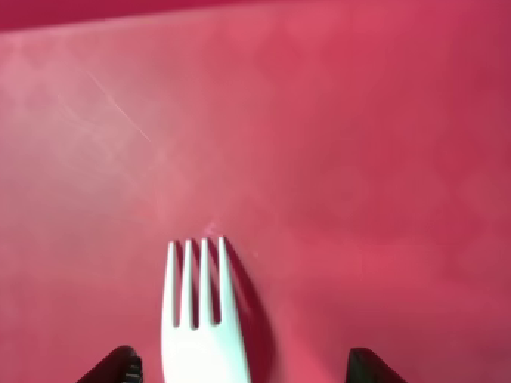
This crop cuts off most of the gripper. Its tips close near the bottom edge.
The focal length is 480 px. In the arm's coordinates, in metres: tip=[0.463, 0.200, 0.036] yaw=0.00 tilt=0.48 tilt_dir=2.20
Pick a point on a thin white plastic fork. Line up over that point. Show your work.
Thin white plastic fork: pixel (206, 367)
Where the gripper would land: (285, 312)
Gap right in the image ≈ -0.021 m
Gap up in the image ≈ -0.015 m
Image right, in the arm's axes = (cos(yaw), sin(yaw)) = (cos(0.00), sin(0.00)) = (1.000, 0.000)
Image up, in the arm's axes = (-sin(yaw), cos(yaw)) = (0.000, 1.000)
Move = gap right × image right + gap up × image up = -0.021 × (1.000, 0.000) + (-0.015) × (0.000, 1.000) = (-0.021, -0.015) m
New position = tip + move = (0.463, 0.200) + (-0.021, -0.015) = (0.442, 0.185) m
Length of the move = √((-0.021)² + (-0.015)²) = 0.026 m
Already lined up (within 0.02 m)? 0.026 ≥ 0.02, so no
